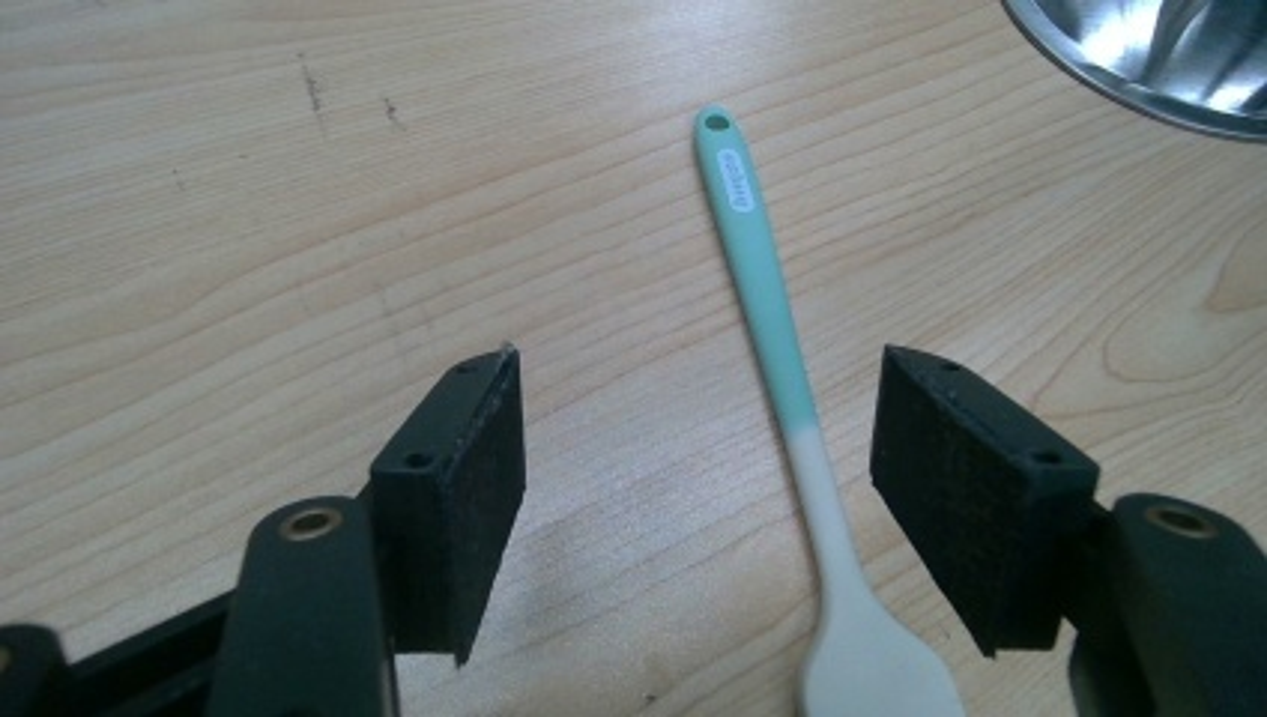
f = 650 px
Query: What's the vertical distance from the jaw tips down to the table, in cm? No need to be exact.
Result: 4 cm
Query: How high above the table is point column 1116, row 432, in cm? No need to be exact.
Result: 0 cm
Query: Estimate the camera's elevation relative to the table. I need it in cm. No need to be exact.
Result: 15 cm
